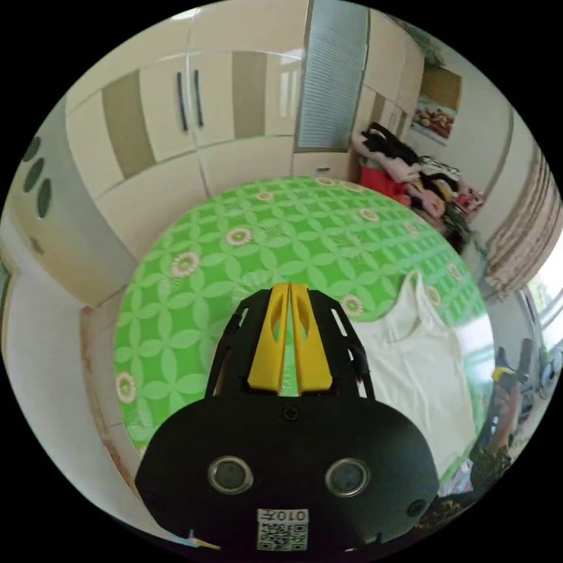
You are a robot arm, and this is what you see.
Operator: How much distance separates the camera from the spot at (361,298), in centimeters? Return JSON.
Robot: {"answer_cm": 31.2}
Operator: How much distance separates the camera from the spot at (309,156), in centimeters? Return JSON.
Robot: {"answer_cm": 73.7}
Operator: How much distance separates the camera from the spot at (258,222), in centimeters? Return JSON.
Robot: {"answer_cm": 40.7}
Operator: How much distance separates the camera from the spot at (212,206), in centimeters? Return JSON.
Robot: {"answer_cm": 43.9}
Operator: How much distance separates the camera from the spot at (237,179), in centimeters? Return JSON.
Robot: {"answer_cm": 64.3}
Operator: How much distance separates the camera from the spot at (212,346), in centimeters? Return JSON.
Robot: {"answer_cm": 24.7}
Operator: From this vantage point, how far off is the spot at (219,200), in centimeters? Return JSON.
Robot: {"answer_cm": 45.6}
